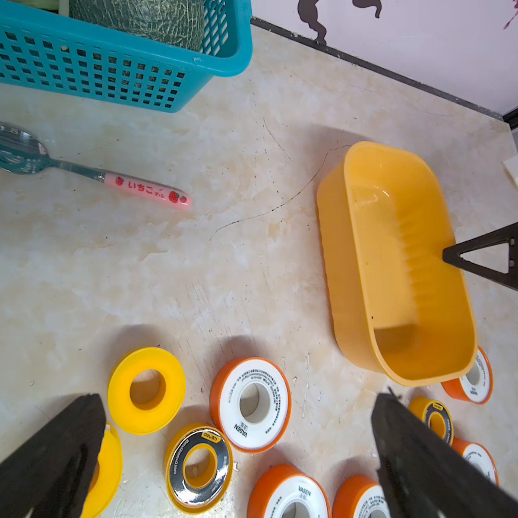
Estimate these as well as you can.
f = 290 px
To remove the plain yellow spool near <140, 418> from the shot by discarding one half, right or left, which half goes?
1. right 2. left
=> 2
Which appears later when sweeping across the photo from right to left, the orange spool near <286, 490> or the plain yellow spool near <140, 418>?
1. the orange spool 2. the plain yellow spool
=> 2
